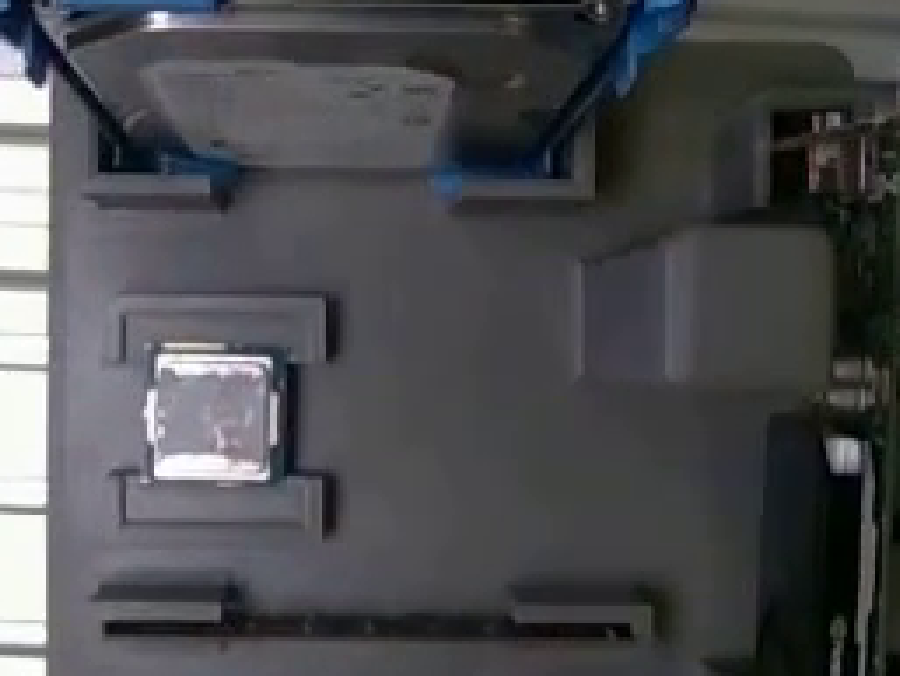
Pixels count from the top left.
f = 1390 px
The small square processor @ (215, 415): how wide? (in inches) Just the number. 1.4
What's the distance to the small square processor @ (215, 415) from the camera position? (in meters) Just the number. 0.359
